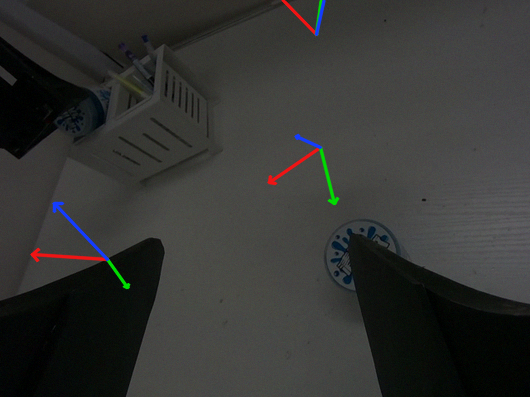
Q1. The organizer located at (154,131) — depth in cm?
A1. 43.6cm

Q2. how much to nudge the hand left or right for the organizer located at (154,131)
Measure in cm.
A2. 14.3cm left

